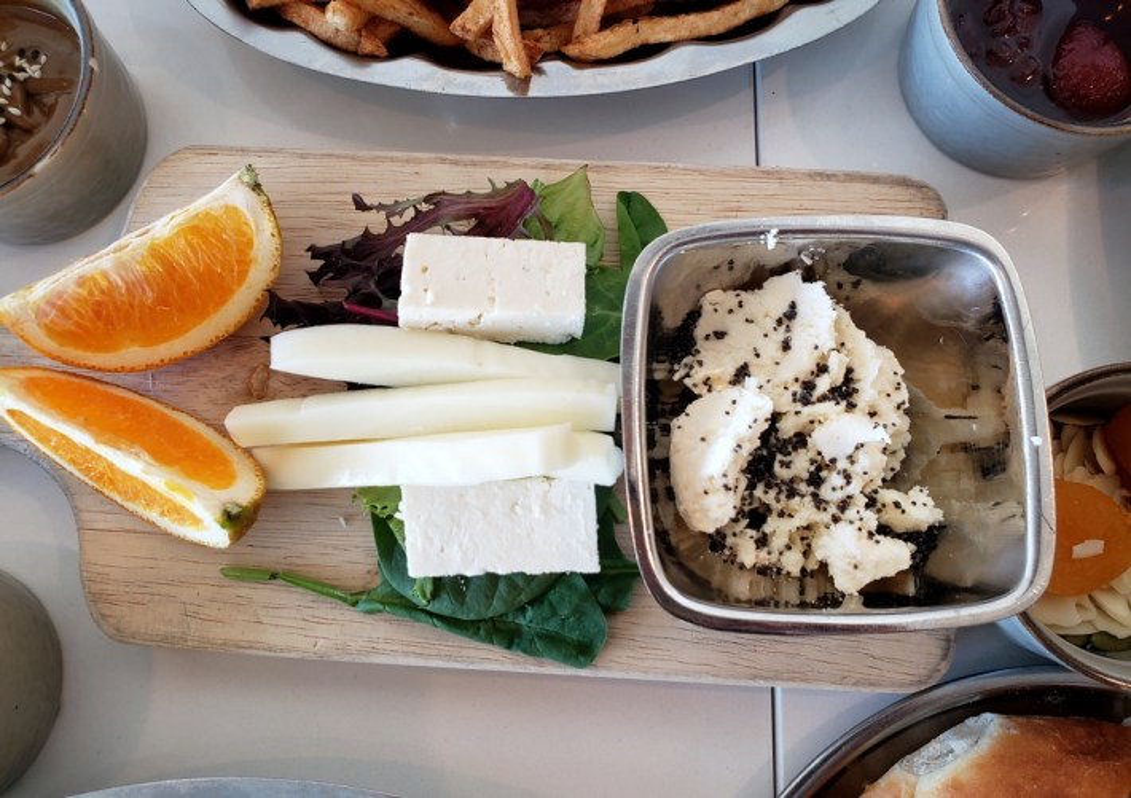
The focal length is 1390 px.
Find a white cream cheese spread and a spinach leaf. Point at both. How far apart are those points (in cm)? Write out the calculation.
White cream cheese spread: at (795, 438), depth ≈ 37.9 cm
Spinach leaf: at (520, 628), depth ≈ 39.9 cm
Gap across the image ≈ 9.4 cm
Depth gap = 39.9 - 37.9 = 2.0 cm
Distance = √(gap across the image² + depth gap²) = √(9.4² + 2.0²) = 9.6 cm
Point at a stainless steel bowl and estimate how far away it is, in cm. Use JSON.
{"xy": [937, 354], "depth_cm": 39.0}
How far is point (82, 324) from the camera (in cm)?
38.7
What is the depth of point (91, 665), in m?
0.425
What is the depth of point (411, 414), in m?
0.394
